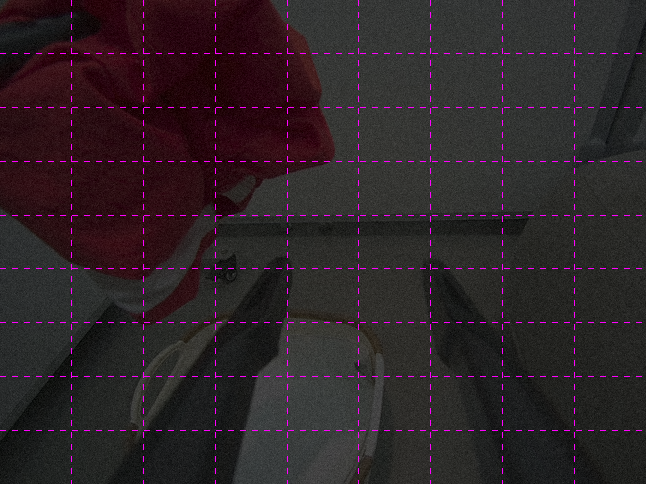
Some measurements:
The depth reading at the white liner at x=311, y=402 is 46.4 centimeters.
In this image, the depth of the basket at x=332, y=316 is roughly 46.3 centimeters.
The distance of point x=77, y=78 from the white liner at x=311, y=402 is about 45.0 centimeters.
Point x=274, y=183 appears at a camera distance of 75.1 centimeters.
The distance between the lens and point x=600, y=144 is 53.4 centimeters.
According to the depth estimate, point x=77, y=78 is 12.7 centimeters from the camera.
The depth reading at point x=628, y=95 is 49.0 centimeters.
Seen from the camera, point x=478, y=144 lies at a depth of 59.6 centimeters.
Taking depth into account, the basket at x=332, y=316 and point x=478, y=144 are 42.3 centimeters apart.
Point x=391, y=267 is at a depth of 71.3 centimeters.
